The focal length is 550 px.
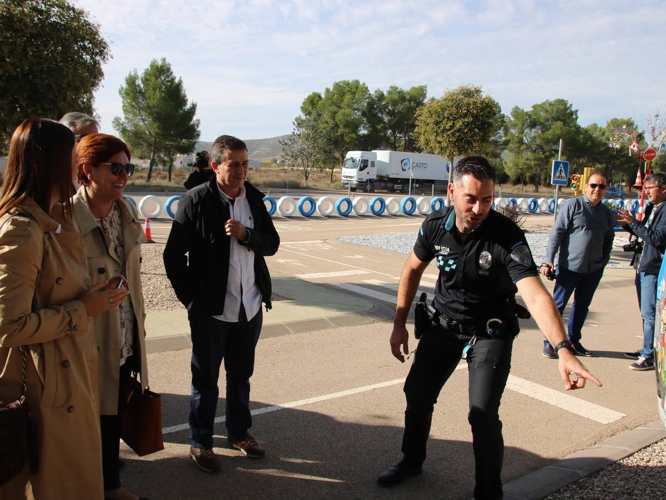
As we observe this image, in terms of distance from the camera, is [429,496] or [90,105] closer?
[429,496]

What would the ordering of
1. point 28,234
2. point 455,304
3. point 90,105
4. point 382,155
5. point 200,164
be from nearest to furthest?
point 28,234 < point 455,304 < point 200,164 < point 90,105 < point 382,155

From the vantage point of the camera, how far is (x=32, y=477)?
2136 millimetres

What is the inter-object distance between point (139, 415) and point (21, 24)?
30.9ft

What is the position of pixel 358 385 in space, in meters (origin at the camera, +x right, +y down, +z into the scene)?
(0.23, 1.24, 5.06)

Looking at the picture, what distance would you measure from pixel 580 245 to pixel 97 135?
514 cm

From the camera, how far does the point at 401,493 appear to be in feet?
10.9

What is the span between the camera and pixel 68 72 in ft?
33.2

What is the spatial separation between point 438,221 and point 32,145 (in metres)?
2.18

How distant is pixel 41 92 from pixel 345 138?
55.4m

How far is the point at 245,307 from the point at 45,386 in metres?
1.46

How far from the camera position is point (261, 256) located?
12.0 ft

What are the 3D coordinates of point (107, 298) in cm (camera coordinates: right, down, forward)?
(-94, 20, 229)

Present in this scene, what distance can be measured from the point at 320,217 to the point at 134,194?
1227cm

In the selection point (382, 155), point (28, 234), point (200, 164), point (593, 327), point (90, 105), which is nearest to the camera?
point (28, 234)

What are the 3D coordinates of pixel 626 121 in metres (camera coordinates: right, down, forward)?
(27.02, -11.77, 51.58)

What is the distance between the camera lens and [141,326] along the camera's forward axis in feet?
9.55

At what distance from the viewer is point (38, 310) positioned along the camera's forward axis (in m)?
2.07

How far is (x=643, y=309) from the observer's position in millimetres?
5942

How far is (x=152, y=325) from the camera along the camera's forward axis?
6.39m

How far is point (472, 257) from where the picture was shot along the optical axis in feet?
10.1

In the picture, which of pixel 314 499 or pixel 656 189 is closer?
pixel 314 499

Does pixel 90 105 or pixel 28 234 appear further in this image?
pixel 90 105
